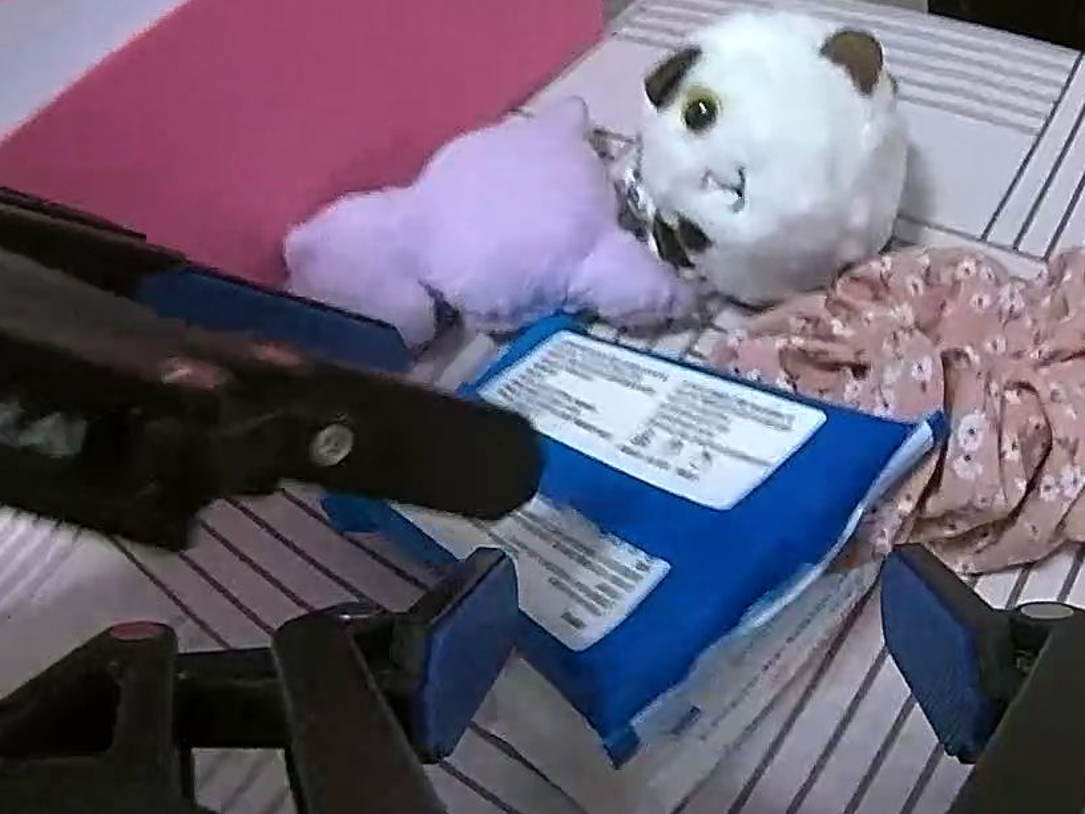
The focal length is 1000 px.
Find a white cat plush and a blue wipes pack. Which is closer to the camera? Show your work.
White cat plush: at (775, 168), depth ≈ 23.0 cm
Blue wipes pack: at (698, 490), depth ≈ 18.5 cm
Depths: 18.5 < 23.0
Closer: blue wipes pack
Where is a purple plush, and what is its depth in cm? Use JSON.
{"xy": [483, 224], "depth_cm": 26.6}
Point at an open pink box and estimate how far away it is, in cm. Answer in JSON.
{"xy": [286, 48], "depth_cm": 26.6}
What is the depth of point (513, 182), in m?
0.272
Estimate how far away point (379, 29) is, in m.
0.295
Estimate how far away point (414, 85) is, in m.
0.317
